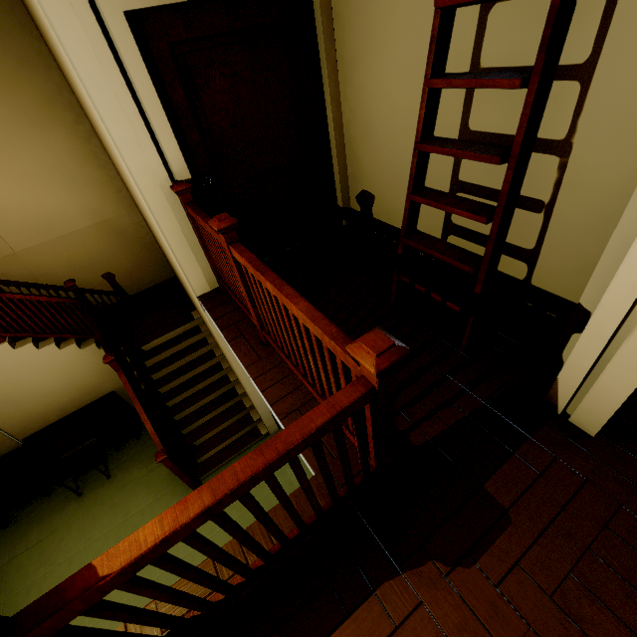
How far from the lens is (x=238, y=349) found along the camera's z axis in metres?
2.63

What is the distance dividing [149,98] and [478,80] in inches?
86.4

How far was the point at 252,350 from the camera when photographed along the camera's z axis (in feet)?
8.54

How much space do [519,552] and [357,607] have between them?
75cm

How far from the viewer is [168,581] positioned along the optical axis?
4059mm

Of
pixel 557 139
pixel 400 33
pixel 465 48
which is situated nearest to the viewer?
pixel 557 139

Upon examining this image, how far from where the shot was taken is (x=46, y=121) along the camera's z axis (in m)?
4.54

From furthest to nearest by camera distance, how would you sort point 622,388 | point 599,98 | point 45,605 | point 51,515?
1. point 51,515
2. point 599,98
3. point 622,388
4. point 45,605

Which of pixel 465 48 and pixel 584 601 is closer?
pixel 584 601

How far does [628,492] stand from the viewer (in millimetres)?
1513

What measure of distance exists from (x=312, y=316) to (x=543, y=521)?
4.74 ft

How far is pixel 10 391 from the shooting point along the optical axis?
4.64 meters

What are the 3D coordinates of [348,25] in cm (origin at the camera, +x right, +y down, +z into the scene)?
(25, -242, 262)

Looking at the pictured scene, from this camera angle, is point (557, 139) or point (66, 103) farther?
point (66, 103)

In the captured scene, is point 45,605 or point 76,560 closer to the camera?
point 45,605

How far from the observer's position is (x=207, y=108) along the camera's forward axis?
2648mm

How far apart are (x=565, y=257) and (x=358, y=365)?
6.09ft

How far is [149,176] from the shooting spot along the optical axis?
2555 millimetres

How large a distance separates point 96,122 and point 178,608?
3903 millimetres

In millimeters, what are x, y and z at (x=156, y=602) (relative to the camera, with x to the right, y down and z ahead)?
(-758, 1332, 1493)

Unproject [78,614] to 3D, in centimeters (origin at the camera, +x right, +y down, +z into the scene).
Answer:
(-60, 74, 79)

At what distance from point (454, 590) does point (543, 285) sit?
6.56ft

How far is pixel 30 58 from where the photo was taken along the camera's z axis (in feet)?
13.7
